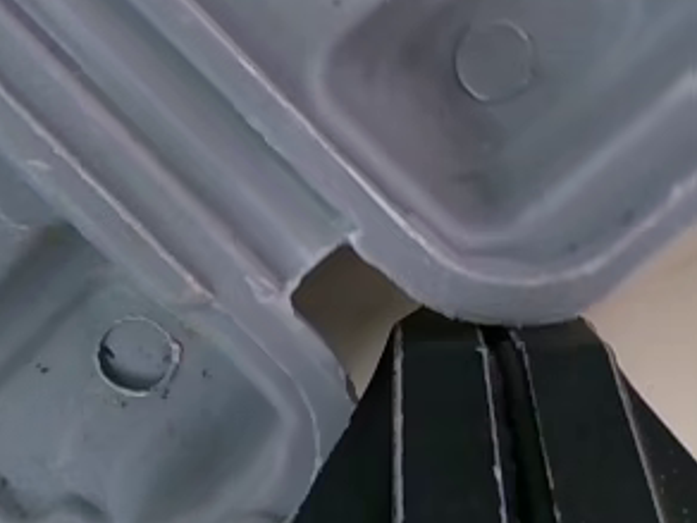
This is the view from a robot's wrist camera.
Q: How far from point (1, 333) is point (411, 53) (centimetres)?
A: Best guess: 6 centimetres.
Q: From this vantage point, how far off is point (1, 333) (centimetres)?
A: It's about 11 centimetres away.
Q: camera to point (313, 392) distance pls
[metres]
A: 0.08 metres, roughly.
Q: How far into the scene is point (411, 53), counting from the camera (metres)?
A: Its depth is about 0.09 metres.
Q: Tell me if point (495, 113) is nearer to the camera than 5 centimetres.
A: no
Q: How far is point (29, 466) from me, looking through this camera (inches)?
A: Somewhere near 4 inches.
